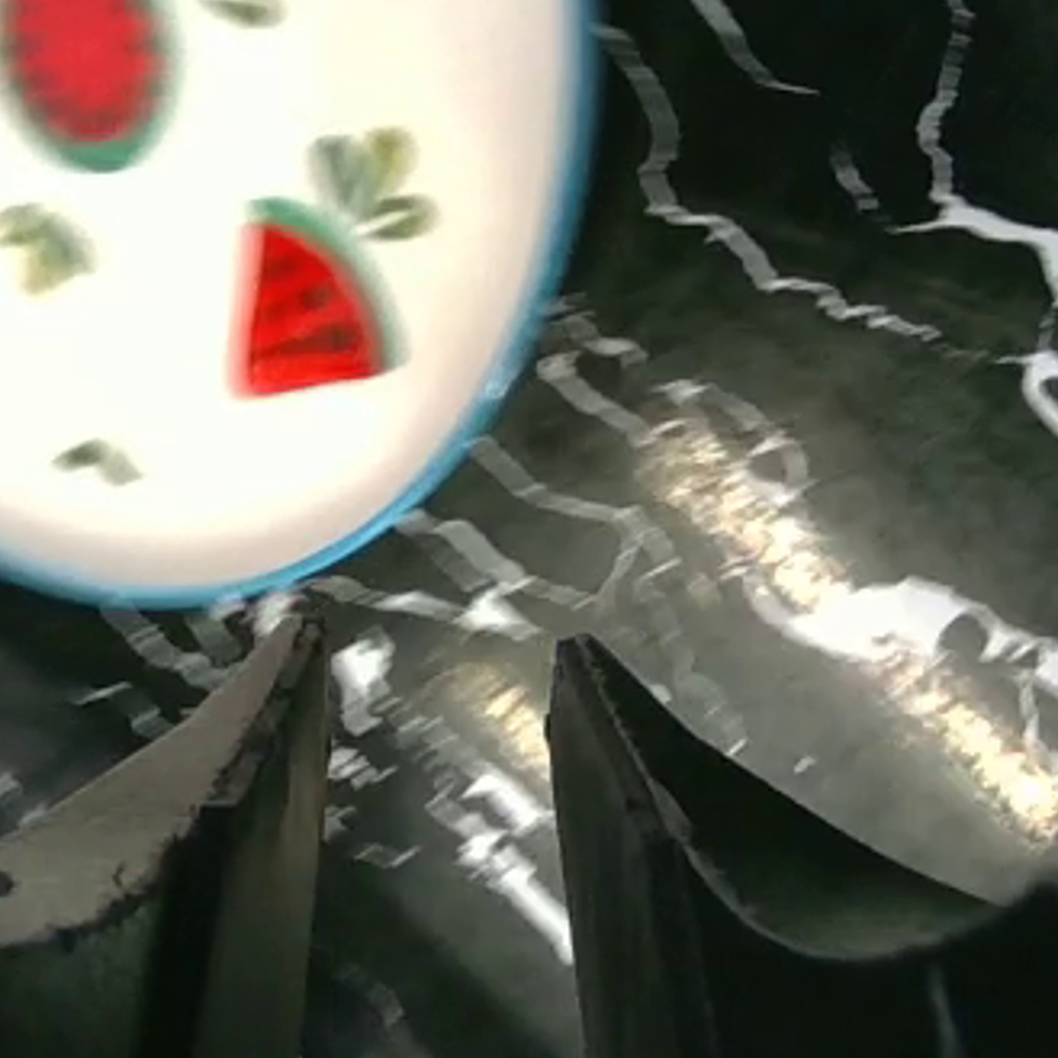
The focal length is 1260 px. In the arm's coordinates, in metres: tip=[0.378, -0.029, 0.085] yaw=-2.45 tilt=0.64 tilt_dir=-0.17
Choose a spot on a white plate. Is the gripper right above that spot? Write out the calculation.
White plate: at (17, 46)
Where the gripper would land: (631, 451)
Offset right in the image ≈ -0.112 m
Offset up in the image ≈ 0.064 m
Image right, in the arm's axes = (cos(yaw), sin(yaw)) = (cos(-2.45), sin(-2.45)) = (-0.770, -0.638)
Image up, in the arm's axes = (-sin(yaw), cos(yaw)) = (0.638, -0.770)
Move = offset right · image right + offset up · image up = -0.112 · (-0.770, -0.638) + 0.064 · (0.638, -0.770) = (0.127, 0.022) m
New position = tip + move = (0.378, -0.029) + (0.127, 0.022) = (0.505, -0.007) m
Distance to move = √(0.127² + 0.022²) = 0.129 m
Lined up (within 0.02 m)? 0.129 ≥ 0.02, so no
